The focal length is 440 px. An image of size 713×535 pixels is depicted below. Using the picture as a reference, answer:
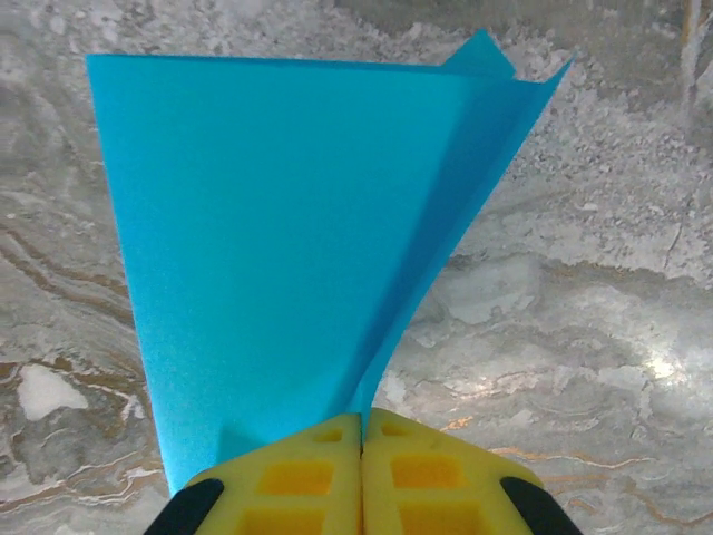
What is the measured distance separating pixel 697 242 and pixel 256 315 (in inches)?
4.32

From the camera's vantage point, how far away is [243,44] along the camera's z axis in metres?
0.102

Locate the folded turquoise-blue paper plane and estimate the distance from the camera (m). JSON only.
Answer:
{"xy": [280, 223], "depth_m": 0.104}

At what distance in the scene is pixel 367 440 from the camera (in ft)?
0.248

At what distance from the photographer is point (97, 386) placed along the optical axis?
0.421 feet

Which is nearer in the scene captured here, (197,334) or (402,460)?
(402,460)

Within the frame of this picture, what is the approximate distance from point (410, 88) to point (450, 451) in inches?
2.88

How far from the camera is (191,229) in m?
0.107

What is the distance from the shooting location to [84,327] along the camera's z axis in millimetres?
124

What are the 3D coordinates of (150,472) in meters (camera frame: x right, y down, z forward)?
(-0.065, 0.064, 0.134)

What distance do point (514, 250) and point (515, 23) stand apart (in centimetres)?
5.2

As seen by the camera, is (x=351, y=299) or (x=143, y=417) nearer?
(x=351, y=299)

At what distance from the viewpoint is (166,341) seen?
0.115m

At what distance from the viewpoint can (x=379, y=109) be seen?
9.5 centimetres

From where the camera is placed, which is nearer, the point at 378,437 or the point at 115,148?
the point at 378,437

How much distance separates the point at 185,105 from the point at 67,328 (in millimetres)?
75

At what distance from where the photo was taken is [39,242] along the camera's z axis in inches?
4.67

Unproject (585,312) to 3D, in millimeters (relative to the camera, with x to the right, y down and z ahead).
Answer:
(58, 11, 111)
